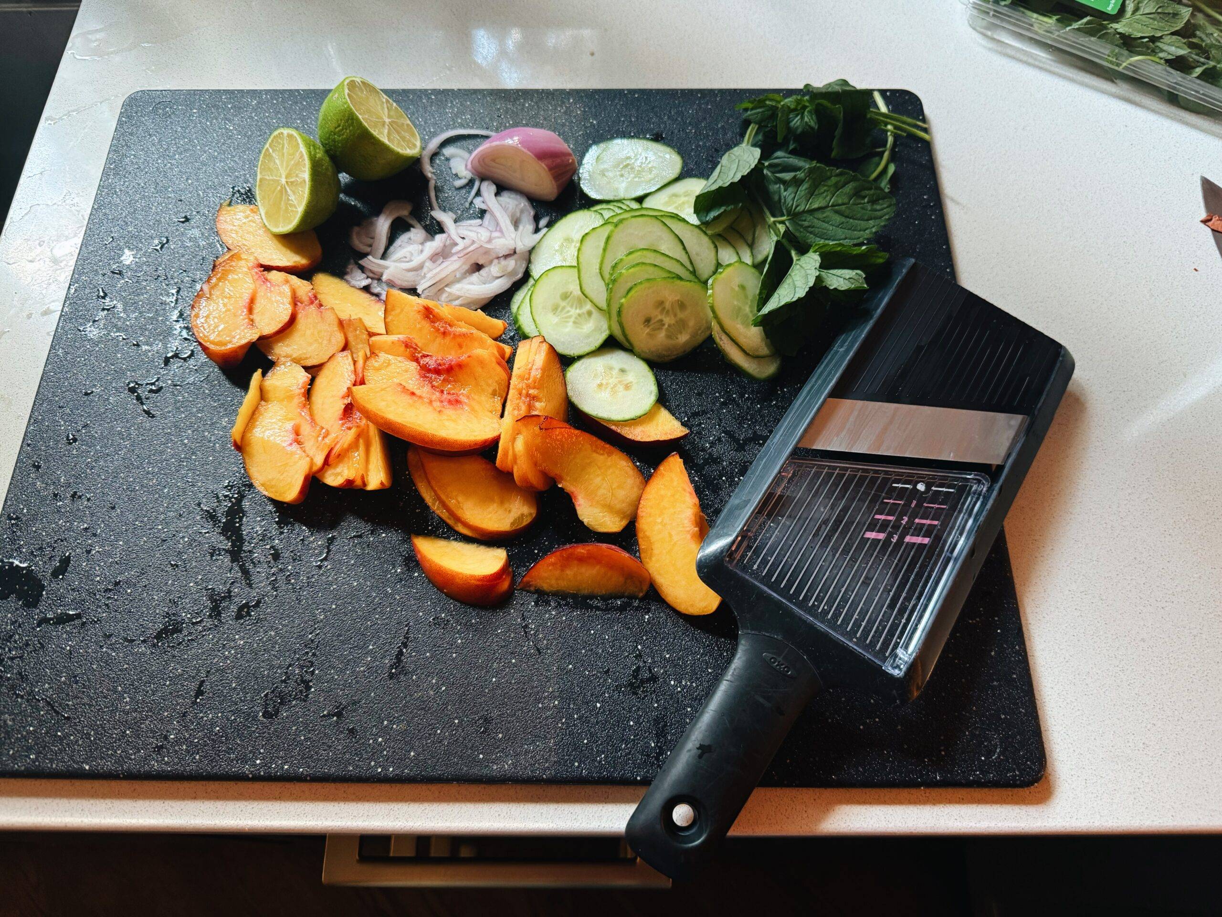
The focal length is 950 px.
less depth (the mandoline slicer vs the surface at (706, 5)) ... The mandoline slicer
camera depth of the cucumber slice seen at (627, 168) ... 19.8 inches
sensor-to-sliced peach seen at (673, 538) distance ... 16.1 inches
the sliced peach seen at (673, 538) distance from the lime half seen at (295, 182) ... 10.1 inches
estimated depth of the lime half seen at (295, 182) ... 18.4 inches
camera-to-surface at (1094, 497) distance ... 17.5 inches
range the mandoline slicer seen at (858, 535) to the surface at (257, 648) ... 10.0 inches
